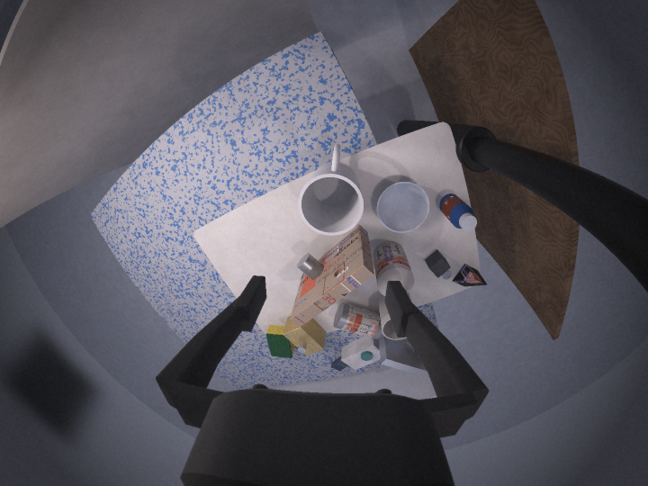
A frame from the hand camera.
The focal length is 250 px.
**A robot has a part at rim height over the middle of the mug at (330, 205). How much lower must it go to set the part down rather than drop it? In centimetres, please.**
approximately 11.4 centimetres

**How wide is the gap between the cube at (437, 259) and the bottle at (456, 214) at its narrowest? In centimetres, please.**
approximately 8.1 centimetres

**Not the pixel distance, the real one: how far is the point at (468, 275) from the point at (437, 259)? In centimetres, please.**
approximately 9.2 centimetres

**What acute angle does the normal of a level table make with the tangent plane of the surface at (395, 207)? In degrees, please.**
approximately 90 deg

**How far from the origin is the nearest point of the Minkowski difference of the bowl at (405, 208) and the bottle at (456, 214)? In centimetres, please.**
approximately 3.2 centimetres

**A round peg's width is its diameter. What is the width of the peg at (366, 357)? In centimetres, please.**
approximately 3.2 centimetres

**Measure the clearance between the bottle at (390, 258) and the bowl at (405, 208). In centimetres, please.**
approximately 3.4 centimetres

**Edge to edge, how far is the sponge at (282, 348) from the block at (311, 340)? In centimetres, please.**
approximately 1.5 centimetres

